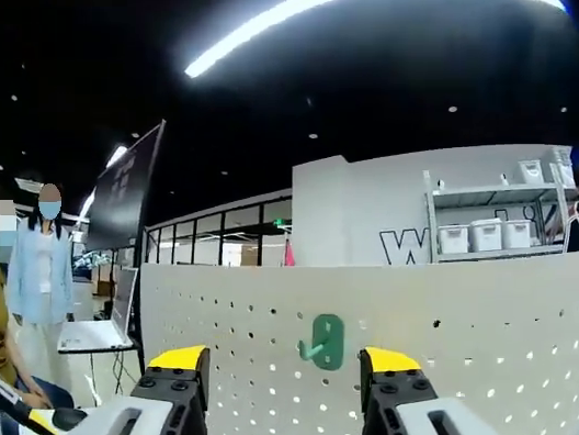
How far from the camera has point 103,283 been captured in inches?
130.28

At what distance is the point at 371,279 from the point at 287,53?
204.5cm

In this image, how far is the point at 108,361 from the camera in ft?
5.019

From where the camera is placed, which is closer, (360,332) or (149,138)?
(360,332)

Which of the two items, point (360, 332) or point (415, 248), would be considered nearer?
point (360, 332)

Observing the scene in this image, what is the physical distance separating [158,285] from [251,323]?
0.205 metres

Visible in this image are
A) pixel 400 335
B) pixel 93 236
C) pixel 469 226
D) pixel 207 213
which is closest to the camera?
pixel 400 335

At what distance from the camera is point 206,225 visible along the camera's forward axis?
476.4 centimetres

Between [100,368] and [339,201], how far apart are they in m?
3.264

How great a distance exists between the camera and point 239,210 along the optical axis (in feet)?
14.513

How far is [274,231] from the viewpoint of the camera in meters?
3.929

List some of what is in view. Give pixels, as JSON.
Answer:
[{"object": "plate", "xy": [487, 334]}]

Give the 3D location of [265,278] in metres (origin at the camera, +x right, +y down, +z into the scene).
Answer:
(-0.020, 0.052, 0.195)

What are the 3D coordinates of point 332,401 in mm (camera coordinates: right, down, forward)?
(36, 140, 135)

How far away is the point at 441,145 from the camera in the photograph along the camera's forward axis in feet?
7.619

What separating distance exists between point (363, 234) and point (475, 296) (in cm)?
263.2

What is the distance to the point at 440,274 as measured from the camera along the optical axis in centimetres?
12.1

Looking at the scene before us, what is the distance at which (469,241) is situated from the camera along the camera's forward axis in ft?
5.110
